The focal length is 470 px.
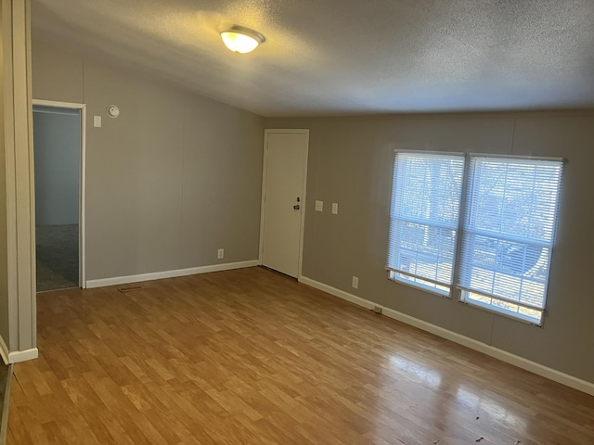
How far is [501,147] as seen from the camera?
391 centimetres

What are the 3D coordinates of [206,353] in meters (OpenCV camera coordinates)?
(-0.72, 1.05, 3.79)

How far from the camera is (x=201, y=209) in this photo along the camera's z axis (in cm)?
599

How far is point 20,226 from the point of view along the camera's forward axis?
3.32 meters

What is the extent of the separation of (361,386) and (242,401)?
2.86 ft

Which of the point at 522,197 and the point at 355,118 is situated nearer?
the point at 522,197

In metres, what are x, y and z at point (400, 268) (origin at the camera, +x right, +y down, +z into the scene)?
(1.05, 0.46, 4.79)

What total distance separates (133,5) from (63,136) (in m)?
6.27

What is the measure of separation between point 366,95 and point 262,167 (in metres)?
2.58

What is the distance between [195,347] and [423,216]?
2408 millimetres

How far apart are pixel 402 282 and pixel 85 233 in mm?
3391

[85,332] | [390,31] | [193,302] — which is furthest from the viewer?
[193,302]

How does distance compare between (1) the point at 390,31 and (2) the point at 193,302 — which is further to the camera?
(2) the point at 193,302

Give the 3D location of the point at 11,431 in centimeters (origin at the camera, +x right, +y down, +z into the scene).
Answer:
(-158, 116, 262)

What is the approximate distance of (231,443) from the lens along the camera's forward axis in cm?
264

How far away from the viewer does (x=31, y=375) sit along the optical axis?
3.25 meters

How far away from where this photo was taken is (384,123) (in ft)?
16.0

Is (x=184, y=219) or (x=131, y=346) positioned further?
(x=184, y=219)

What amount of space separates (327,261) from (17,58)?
3680 mm

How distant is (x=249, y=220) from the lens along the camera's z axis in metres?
6.48

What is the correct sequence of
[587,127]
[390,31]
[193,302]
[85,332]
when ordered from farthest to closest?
[193,302] > [85,332] > [587,127] > [390,31]

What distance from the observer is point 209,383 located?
10.9 ft

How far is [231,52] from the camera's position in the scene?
371 centimetres
